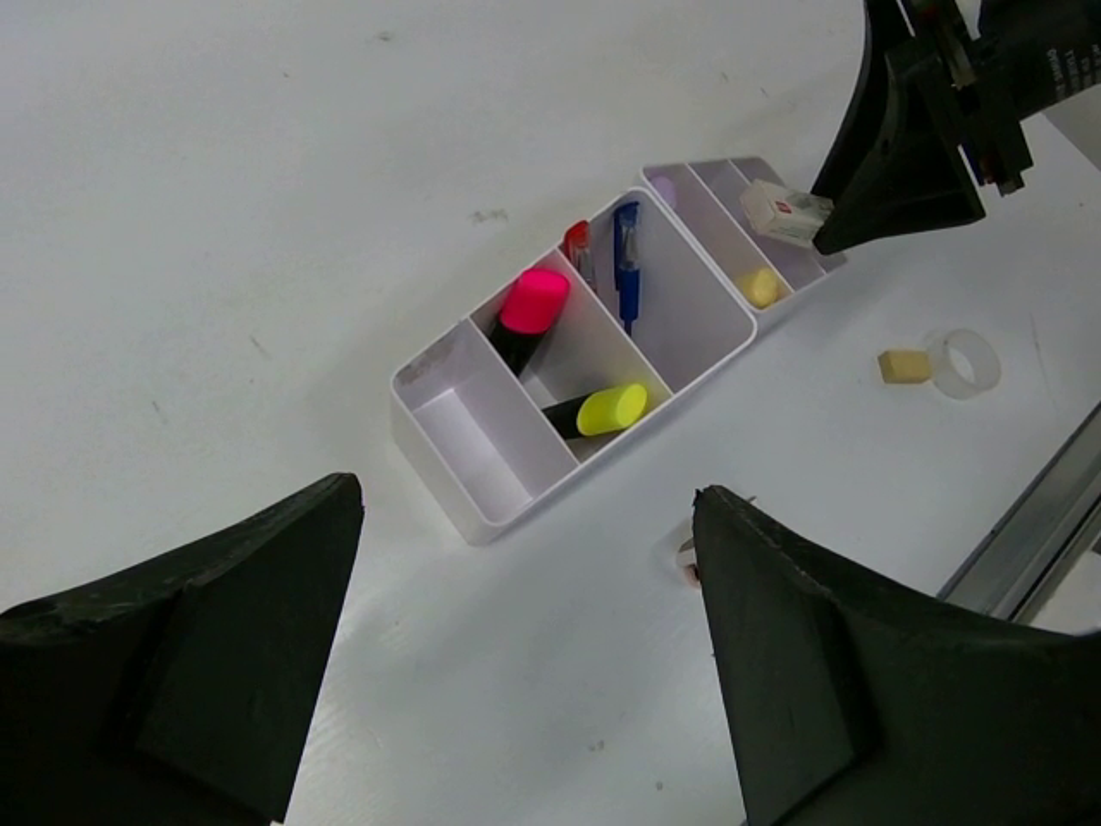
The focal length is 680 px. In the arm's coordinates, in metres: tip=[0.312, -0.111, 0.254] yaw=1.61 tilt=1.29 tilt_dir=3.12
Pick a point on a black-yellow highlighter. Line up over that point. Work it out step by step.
Black-yellow highlighter: pixel (609, 412)
Spot straight below the gripper: (442, 617)
Gap right in the image ~ 0.065 m
Gap up in the image ~ 0.088 m
Image right, in the arm's axes = (cos(yaw), sin(yaw)) = (cos(1.61), sin(1.61)) = (-0.039, 0.999)
Image up, in the arm's axes = (-sin(yaw), cos(yaw)) = (-0.999, -0.039)
Move = gap right * image right + gap up * image up = 0.065 * (-0.039, 0.999) + 0.088 * (-0.999, -0.039) = (-0.090, 0.062) m
Goal = tip + move = (0.312, -0.111) + (-0.090, 0.062) = (0.222, -0.049) m
Length of the move = sqrt((-0.090)**2 + 0.062**2) = 0.109 m
Already lined up (within 0.02 m)? 0.109 >= 0.02, so no
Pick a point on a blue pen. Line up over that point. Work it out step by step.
Blue pen: pixel (628, 276)
Spot straight below the gripper: (442, 617)
Gap right in the image ~ 0.078 m
Gap up in the image ~ 0.165 m
Image right, in the arm's axes = (cos(yaw), sin(yaw)) = (cos(1.61), sin(1.61)) = (-0.039, 0.999)
Image up, in the arm's axes = (-sin(yaw), cos(yaw)) = (-0.999, -0.039)
Move = gap right * image right + gap up * image up = 0.078 * (-0.039, 0.999) + 0.165 * (-0.999, -0.039) = (-0.168, 0.071) m
Goal = tip + move = (0.312, -0.111) + (-0.168, 0.071) = (0.144, -0.040) m
Length of the move = sqrt((-0.168)**2 + 0.071**2) = 0.182 m
Already lined up (within 0.02 m)? 0.182 >= 0.02, so no
